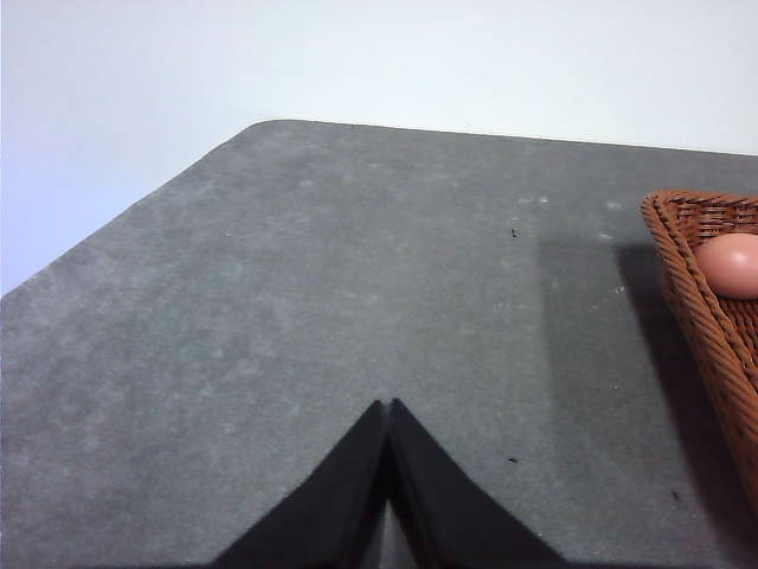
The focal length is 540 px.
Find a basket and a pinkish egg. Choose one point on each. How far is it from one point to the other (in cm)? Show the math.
Basket: pixel (719, 326), depth ≈ 25.8 cm
Pinkish egg: pixel (727, 257), depth ≈ 35.7 cm
Difference in the image plane ≈ 7.6 cm
Depth difference = 35.7 - 25.8 = 9.9 cm
Distance = √(difference in the image plane² + depth difference²) = √(7.6² + 9.9²) = 12.5 cm
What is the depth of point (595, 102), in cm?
67.2
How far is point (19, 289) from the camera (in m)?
0.385
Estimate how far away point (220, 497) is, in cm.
24.7
